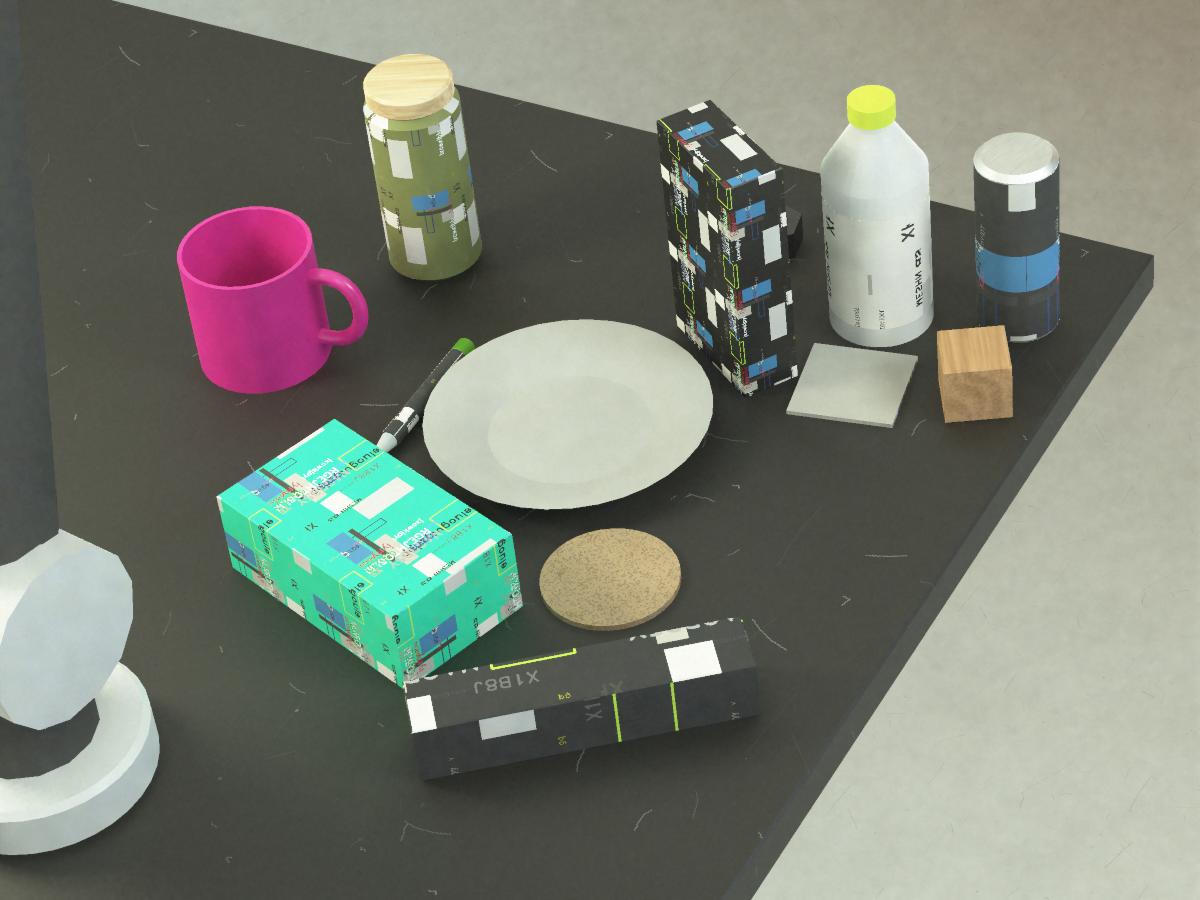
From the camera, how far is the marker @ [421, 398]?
6.8 ft
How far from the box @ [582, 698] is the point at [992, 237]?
1.4 ft
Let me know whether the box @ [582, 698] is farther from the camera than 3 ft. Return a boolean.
True
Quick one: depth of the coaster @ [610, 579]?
6.3 ft
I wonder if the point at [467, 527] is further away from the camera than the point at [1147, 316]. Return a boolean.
False
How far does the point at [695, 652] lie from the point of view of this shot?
6.0 ft
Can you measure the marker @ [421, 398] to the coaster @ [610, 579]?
0.7 ft
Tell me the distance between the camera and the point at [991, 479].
6.5 ft
